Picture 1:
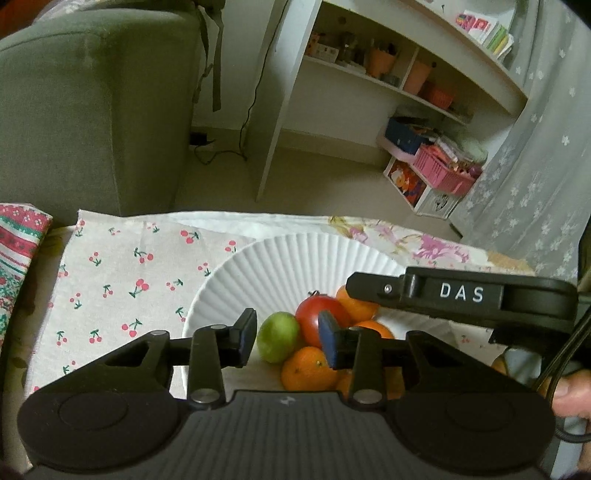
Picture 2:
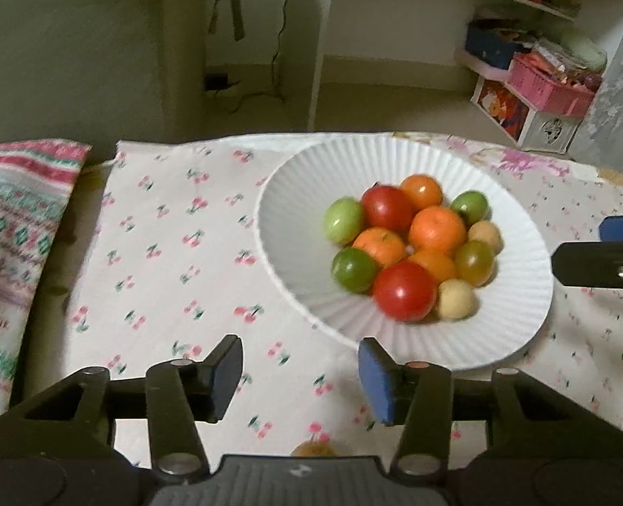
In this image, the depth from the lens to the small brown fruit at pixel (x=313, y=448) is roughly 18 centimetres.
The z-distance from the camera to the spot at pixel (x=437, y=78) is 131 centimetres.
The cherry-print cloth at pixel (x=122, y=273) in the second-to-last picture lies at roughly 20 centimetres from the camera.
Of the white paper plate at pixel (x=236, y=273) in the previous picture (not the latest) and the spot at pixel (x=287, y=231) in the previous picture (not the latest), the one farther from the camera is the spot at pixel (x=287, y=231) in the previous picture (not the latest).
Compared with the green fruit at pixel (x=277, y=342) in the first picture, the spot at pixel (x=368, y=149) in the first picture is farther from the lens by 109 centimetres.
